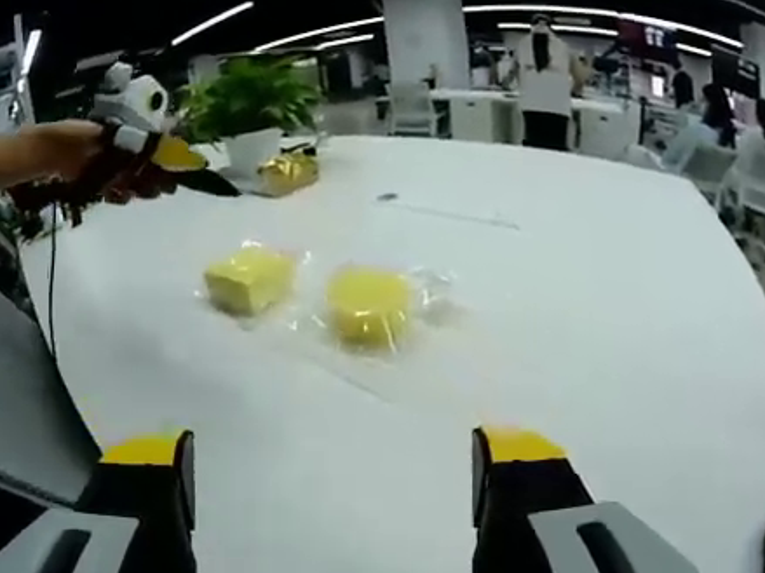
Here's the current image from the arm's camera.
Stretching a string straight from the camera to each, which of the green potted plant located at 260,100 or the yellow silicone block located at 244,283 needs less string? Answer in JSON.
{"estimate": "the yellow silicone block"}

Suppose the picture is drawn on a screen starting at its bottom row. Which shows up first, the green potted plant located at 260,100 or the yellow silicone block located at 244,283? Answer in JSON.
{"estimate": "the yellow silicone block"}

